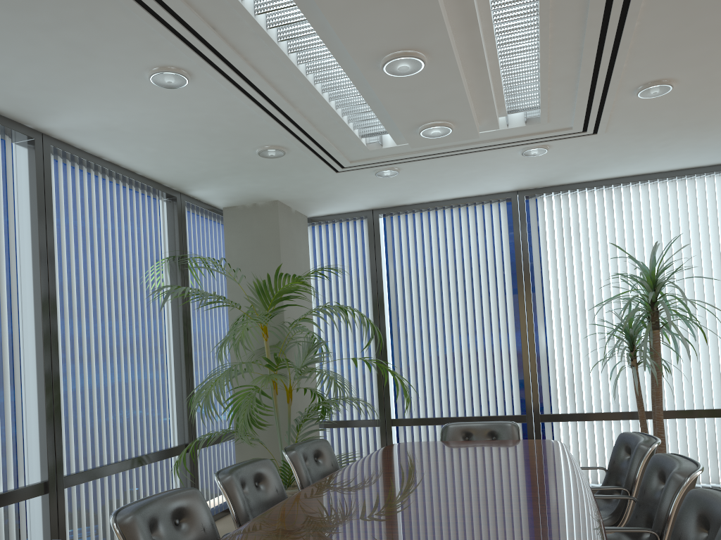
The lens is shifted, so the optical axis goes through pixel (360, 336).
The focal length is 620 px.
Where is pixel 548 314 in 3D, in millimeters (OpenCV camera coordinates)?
(1893, -215, 6264)

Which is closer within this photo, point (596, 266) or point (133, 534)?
point (133, 534)

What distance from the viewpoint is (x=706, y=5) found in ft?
9.84

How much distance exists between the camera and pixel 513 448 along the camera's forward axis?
171 inches

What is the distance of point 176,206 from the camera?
18.2 ft

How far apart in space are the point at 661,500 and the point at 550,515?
0.61m

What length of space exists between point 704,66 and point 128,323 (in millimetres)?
4364

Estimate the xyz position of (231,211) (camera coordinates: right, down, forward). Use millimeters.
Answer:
(-1294, -1250, 6218)

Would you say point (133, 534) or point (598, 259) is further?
point (598, 259)

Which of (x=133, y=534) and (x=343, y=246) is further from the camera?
(x=343, y=246)

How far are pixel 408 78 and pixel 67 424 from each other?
10.5 ft

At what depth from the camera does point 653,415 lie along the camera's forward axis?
5.35 meters

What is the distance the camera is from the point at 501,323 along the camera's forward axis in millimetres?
6398

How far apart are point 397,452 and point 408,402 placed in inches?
45.1

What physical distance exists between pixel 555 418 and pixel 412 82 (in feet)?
13.0

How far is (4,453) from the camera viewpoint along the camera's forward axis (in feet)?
12.5

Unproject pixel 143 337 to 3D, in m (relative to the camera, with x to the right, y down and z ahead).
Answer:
(-1.82, 0.01, 5.19)

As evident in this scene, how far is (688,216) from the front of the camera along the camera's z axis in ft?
19.5

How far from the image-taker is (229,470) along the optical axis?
136 inches

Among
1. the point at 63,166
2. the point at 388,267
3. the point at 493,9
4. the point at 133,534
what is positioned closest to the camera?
the point at 133,534

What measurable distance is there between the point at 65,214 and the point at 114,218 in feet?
1.51

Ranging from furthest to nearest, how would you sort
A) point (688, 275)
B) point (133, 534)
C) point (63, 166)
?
point (688, 275) → point (63, 166) → point (133, 534)

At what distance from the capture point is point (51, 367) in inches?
158
